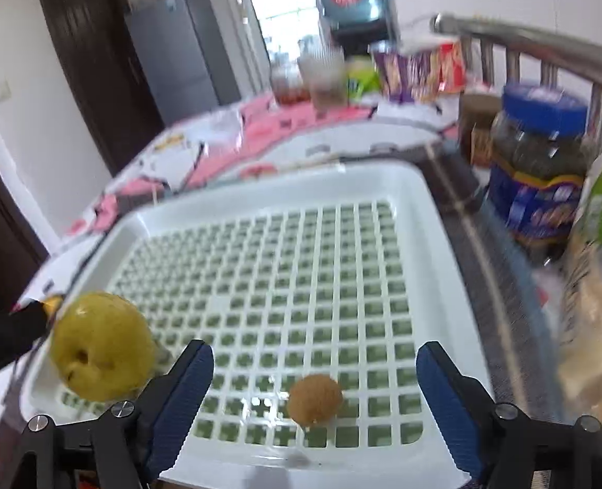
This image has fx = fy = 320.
(1) How far is the blue-lidded jar seen at (542, 172) from me, looking through this camera?
Solution: ~153 mm.
(2) Estimate the camera's range to pixel (349, 134).
Solution: ~447 mm.
(3) From the small brown fruit seen at (315, 399), how far is the blue-lidded jar seen at (542, 172)?
Solution: ~184 mm.
(4) Which one is less deep in the scene, the tray seen at (262, 478) or the small brown fruit seen at (315, 399)?
Solution: The tray.
(5) what is distance of pixel (240, 56) to the camera
Solution: ~2463 mm.
(6) Pixel (308, 167): how much farther than pixel (465, 467)?
Solution: ~324 mm.
(7) Say which is nearer to the lens: pixel (378, 9) or pixel (525, 110).
Solution: Pixel (525, 110).
(8) depth of pixel (564, 292)
Solution: ~146 mm.
